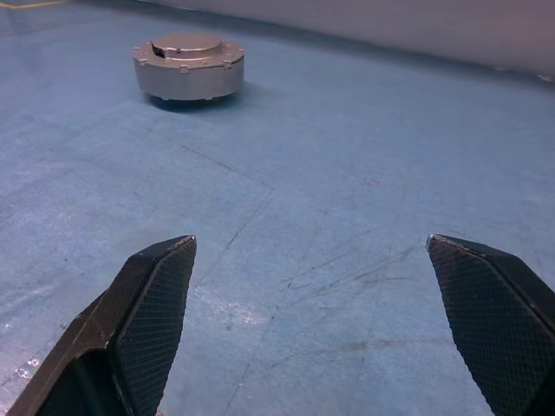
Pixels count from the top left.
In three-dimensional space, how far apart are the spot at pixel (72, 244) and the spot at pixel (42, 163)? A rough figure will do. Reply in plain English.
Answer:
Between the spot at pixel (72, 244) and the spot at pixel (42, 163), the distance is 9 cm.
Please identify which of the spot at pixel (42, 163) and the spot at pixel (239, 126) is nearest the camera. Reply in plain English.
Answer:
Looking at the spot at pixel (42, 163) and the spot at pixel (239, 126), the camera sits closer to the spot at pixel (42, 163).
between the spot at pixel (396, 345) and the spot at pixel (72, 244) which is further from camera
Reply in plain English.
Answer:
Between the spot at pixel (72, 244) and the spot at pixel (396, 345), the one that lies farther from the camera is the spot at pixel (72, 244).
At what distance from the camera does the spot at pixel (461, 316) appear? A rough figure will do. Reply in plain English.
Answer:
Measured from the camera, the spot at pixel (461, 316) is 8 cm away.
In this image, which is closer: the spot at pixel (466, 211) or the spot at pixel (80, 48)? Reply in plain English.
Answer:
Depth-wise, of the spot at pixel (466, 211) and the spot at pixel (80, 48), the nearer is the spot at pixel (466, 211).
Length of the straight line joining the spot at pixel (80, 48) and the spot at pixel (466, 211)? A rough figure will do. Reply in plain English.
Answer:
Straight-line distance, the spot at pixel (80, 48) to the spot at pixel (466, 211): 45 cm.
